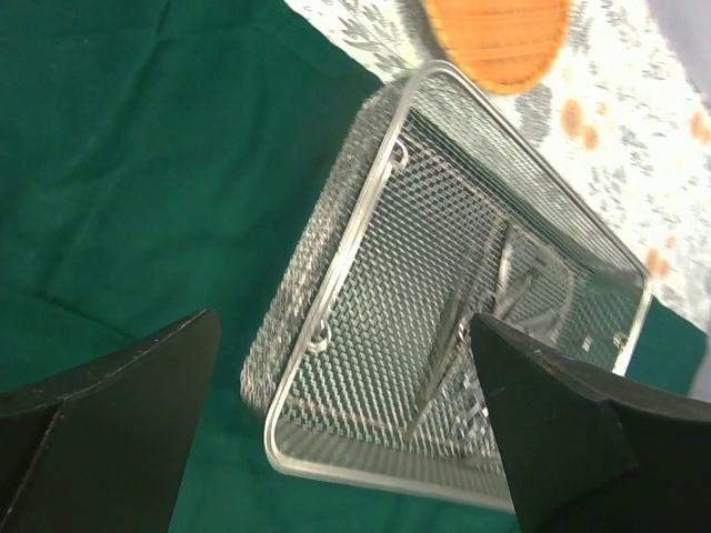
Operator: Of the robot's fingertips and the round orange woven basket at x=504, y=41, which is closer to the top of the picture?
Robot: The round orange woven basket at x=504, y=41.
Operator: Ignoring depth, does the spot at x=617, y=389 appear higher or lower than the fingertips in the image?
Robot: Lower.
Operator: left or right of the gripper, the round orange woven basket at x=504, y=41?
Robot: Right.
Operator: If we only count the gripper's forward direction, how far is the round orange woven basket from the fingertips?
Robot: 291 mm.
